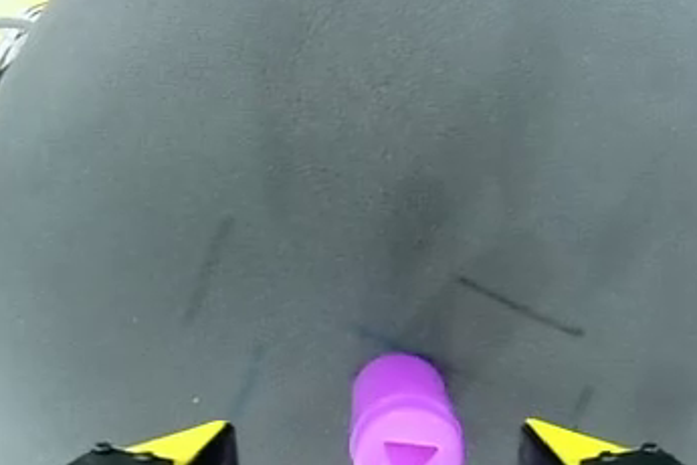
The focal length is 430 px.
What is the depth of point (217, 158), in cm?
15.4
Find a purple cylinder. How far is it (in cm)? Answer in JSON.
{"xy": [405, 433], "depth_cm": 10.5}
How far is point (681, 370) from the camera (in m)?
0.161
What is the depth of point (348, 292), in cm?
15.8
